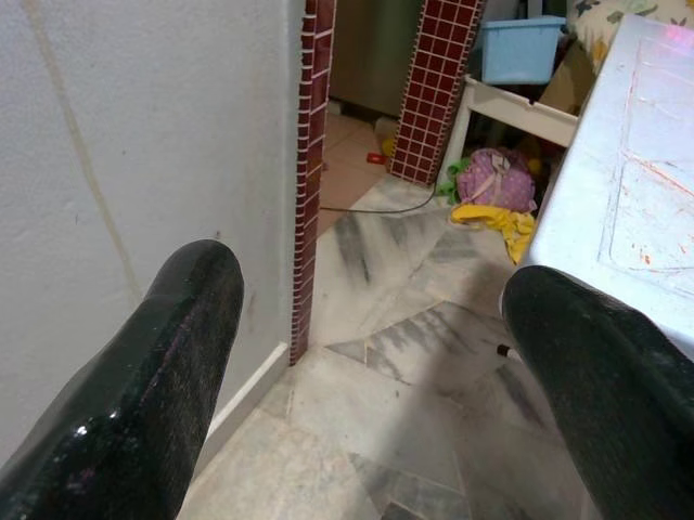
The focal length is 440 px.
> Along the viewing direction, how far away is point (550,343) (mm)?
In this image, the depth of point (550,343) is roughly 86 mm.
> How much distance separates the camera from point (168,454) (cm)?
The distance from the camera to point (168,454) is 6.4 cm.
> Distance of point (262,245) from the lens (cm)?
The camera is separated from point (262,245) by 70.2 cm.
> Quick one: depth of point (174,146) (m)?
In this image, the depth of point (174,146) is roughly 0.449 m.
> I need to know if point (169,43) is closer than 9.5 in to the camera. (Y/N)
N
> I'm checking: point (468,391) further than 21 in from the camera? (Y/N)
Y
